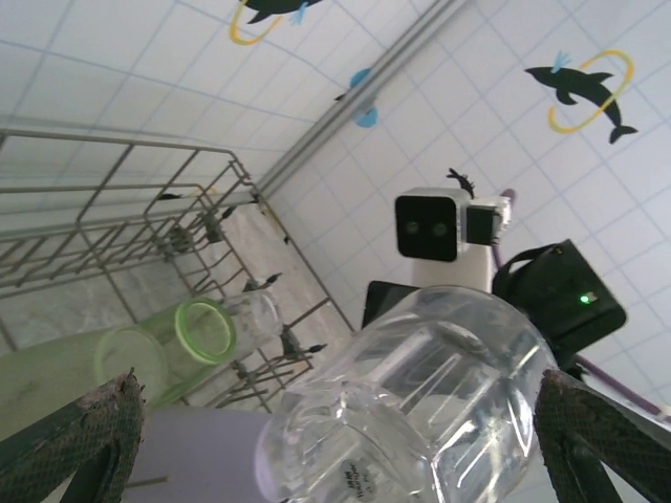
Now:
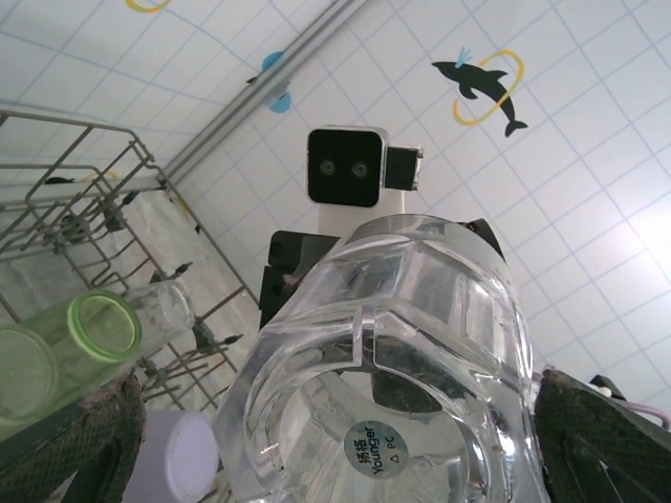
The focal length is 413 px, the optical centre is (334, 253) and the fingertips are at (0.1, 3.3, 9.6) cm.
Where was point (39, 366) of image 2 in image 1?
[153, 363]
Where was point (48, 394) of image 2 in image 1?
[159, 388]
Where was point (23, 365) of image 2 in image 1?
[141, 361]
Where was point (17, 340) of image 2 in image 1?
[136, 339]
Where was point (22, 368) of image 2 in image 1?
[140, 364]
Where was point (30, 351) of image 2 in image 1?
[146, 349]
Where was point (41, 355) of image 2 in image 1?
[154, 354]
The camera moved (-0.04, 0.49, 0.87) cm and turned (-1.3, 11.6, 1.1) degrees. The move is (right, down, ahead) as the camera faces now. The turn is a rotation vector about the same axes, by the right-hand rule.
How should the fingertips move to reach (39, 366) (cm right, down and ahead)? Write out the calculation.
Match in image 1: (153, 363)
Lens distortion: small
Without the rotation = (153, 363) rotated by (1.3, -11.6, -1.1) degrees = (46, 370)
Disparity in x = 46 - 39 = 7 px, too small to triangulate
Depth ≈ 24.5 cm
Right of the camera ≈ -17.8 cm
Down from the camera ≈ 6.8 cm
From the fingertips = (right, down, depth) - fingertips = (-17.8, 6.8, 24.5) - (0.1, 3.3, 9.6) = (-17.9, 3.5, 14.9) cm
If I closed now, would that point be between the fingertips? no
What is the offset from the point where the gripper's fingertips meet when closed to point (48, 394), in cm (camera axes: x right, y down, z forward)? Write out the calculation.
Match in image 1: (159, 388)
Lens distortion: small
Without the rotation = (159, 388) rotated by (1.3, -11.6, -1.1) degrees = (54, 397)
Disparity in x = 54 - 48 = 6 px, too small to triangulate
Depth ≈ 25.4 cm
Right of the camera ≈ -17.9 cm
Down from the camera ≈ 8.8 cm
From the fingertips = (right, down, depth) - fingertips = (-17.9, 8.8, 25.4) - (0.1, 3.3, 9.6) = (-18.0, 5.5, 15.8) cm
If I closed now, would that point be between the fingertips? no
